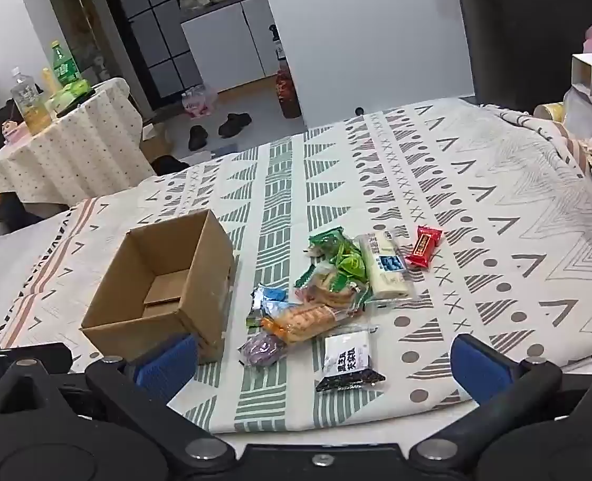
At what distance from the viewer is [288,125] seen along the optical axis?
2170mm

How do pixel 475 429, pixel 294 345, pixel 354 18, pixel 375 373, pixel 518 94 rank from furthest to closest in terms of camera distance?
pixel 354 18 → pixel 518 94 → pixel 294 345 → pixel 375 373 → pixel 475 429

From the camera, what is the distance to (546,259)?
0.399 metres

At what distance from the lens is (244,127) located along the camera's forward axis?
234.8 centimetres

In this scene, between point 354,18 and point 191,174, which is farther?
point 354,18

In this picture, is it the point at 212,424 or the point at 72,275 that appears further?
the point at 72,275

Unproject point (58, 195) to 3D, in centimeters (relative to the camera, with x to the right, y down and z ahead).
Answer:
(-78.6, -14.7, 112.3)

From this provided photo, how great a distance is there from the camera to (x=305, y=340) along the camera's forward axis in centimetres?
44.8

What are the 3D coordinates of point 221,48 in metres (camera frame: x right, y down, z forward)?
(-0.584, -1.458, 2.717)

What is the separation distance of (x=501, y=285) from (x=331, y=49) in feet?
5.005

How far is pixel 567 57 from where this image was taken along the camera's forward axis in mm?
654

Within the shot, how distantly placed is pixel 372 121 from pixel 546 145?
1.349ft

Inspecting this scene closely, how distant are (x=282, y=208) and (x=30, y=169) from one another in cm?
89.4

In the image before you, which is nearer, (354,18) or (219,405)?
(219,405)

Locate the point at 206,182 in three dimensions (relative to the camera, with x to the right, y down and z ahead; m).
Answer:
(-0.208, -0.132, 0.885)

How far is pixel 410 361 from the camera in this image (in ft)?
1.238

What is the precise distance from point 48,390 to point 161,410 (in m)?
0.026

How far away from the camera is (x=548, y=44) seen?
65.3cm

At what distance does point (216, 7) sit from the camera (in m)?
2.514

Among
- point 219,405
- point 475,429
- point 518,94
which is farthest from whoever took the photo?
point 518,94

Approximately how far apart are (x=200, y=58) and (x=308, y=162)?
2460 millimetres

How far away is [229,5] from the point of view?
249.9 cm

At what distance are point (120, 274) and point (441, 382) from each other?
45.3 centimetres
